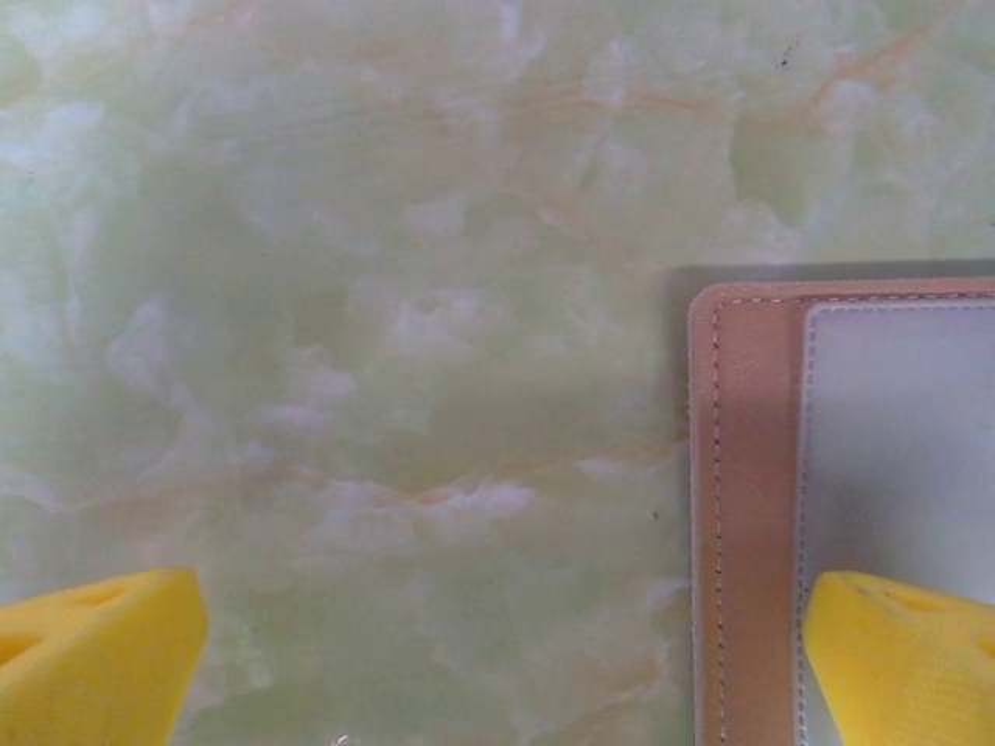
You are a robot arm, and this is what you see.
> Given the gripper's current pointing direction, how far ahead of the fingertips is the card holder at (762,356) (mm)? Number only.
21
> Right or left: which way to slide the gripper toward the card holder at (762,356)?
right
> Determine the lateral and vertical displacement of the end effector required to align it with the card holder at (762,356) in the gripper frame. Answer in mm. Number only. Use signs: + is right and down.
[42, -26]
